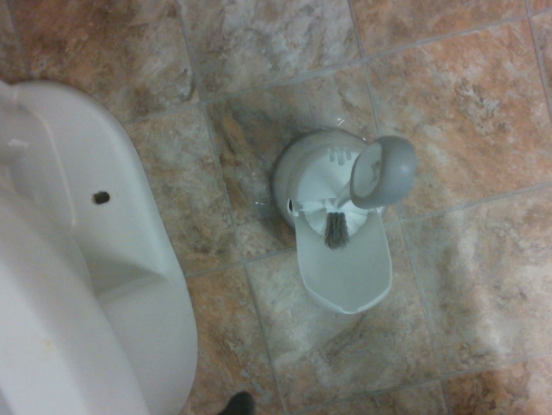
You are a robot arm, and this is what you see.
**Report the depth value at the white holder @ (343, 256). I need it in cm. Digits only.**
54.3

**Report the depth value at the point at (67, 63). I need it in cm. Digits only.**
65.2

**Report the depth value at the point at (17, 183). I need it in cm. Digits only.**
63.9

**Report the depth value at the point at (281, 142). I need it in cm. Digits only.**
65.0

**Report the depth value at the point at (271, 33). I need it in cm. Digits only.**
64.0

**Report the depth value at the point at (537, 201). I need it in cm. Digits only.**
64.1

